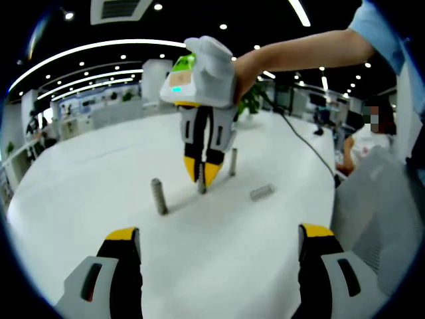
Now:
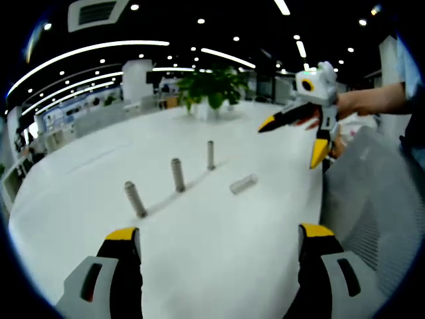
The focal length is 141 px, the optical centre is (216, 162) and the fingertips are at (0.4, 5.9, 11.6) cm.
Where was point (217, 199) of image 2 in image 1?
[238, 204]
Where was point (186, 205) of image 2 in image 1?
[206, 207]
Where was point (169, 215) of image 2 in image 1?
[190, 215]
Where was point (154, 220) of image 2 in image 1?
[174, 219]
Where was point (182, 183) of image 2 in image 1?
[205, 186]
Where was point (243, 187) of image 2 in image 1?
[262, 195]
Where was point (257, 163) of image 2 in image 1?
[276, 173]
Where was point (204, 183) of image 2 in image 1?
[225, 187]
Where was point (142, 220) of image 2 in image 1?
[163, 218]
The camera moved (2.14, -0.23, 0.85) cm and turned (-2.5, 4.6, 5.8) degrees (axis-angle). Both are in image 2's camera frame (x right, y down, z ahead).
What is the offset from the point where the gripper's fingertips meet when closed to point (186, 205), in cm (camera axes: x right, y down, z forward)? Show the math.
Same point in image 1: (206, 207)
Lens distortion: too large to triangulate
Depth ≈ 20.0 cm
Right of the camera ≈ -4.5 cm
Down from the camera ≈ 6.4 cm
Offset = (right, down, depth) − fingertips = (-4.5, 6.4, 20.0) − (0.4, 5.9, 11.6) = (-4.9, 0.5, 8.4) cm
Between the fingers? no
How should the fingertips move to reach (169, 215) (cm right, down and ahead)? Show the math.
Same point in image 1: (190, 215)
Lens distortion: too large to triangulate
Depth ≈ 18.1 cm
Right of the camera ≈ -6.7 cm
Down from the camera ≈ 7.4 cm
Offset = (right, down, depth) − fingertips = (-6.7, 7.4, 18.1) − (0.4, 5.9, 11.6) = (-7.1, 1.5, 6.5) cm
Between the fingers? no
